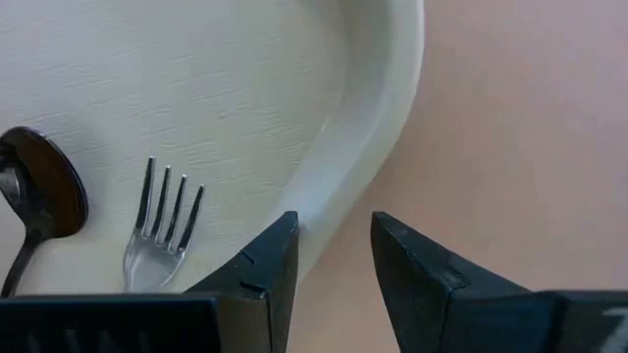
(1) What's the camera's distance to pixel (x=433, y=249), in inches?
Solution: It's about 3.1in away.
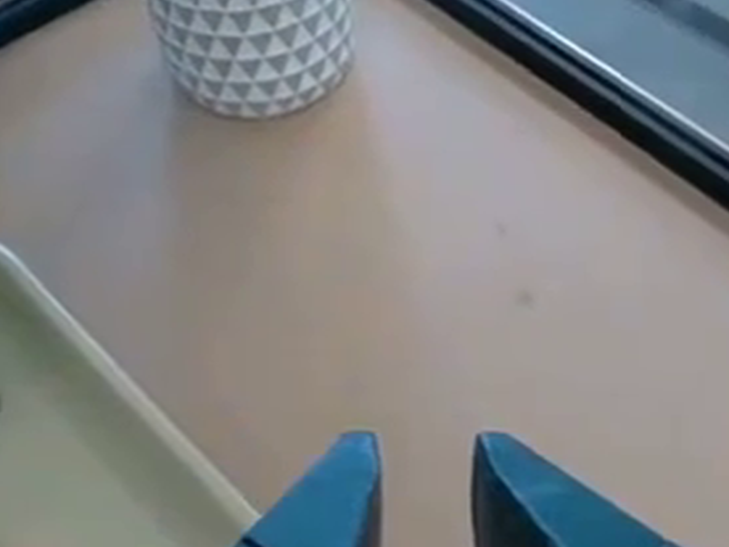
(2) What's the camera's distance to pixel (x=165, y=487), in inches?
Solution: It's about 16.7in away.
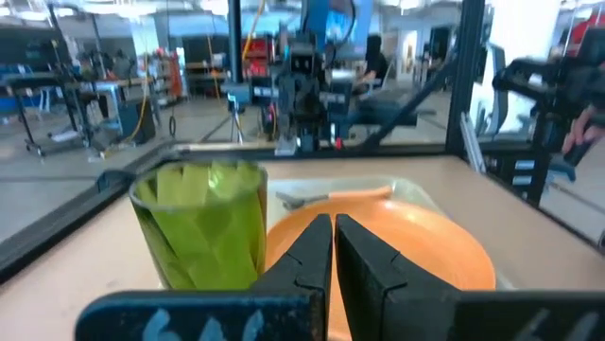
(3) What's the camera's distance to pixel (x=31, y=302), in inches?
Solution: It's about 13.3in away.
